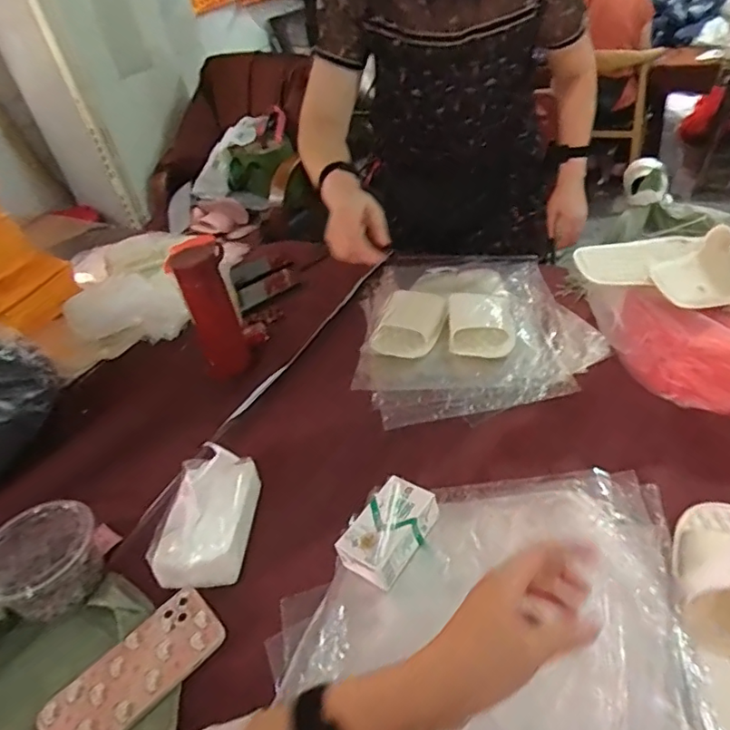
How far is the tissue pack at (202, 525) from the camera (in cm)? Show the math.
Endpoints: (230, 451), (172, 590)
Actual size ≈ 17.3 cm
Apparent size = √((230 - 172)² + (590 - 451)²) = 151 px
Focal length ≈ 540 px
Distance = focal length · actual size / apparent size = 540 · 17.3 / 151 = 61.9 cm
